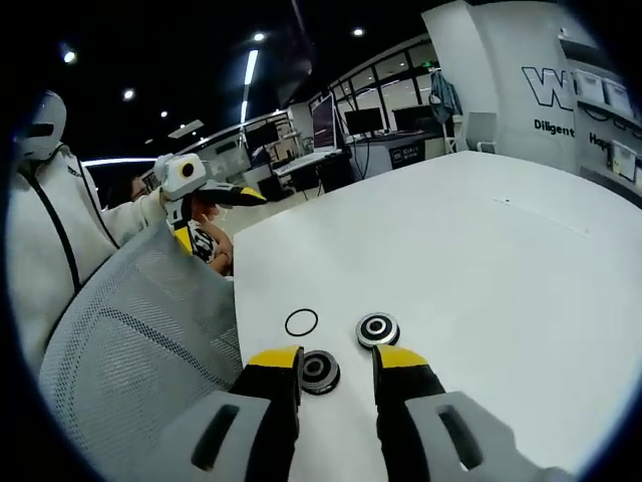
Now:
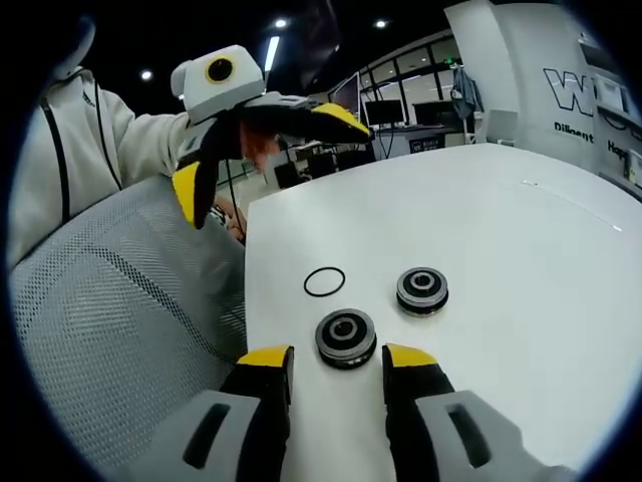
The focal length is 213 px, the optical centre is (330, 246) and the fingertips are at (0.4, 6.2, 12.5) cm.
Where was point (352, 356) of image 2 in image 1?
[321, 386]
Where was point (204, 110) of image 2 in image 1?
[178, 193]
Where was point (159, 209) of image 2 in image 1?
[154, 260]
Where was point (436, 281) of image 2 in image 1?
[388, 325]
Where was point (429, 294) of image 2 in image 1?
[382, 337]
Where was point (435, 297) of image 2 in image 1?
[387, 338]
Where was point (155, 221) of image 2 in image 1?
[153, 273]
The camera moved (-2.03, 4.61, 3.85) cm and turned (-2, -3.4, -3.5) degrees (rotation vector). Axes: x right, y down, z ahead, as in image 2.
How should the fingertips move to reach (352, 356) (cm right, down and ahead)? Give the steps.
Same point in image 1: (321, 386)
Lens distortion: too large to triangulate
Depth ~ 12.3 cm
Right of the camera ~ 1.4 cm
Down from the camera ~ 7.0 cm
From the fingertips = (right, down, depth) - fingertips = (1.4, 7.0, 12.3) - (0.4, 6.2, 12.5) = (1.0, 0.8, -0.2) cm
Between the fingers? yes
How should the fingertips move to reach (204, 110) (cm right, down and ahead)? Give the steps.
Same point in image 1: (178, 193)
Lens distortion: too large to triangulate
Depth ~ 13.6 cm
Right of the camera ~ -11.3 cm
Down from the camera ~ -12.1 cm
From the fingertips = (right, down, depth) - fingertips = (-11.3, -12.1, 13.6) - (0.4, 6.2, 12.5) = (-11.7, -18.3, 1.1) cm
Between the fingers? no
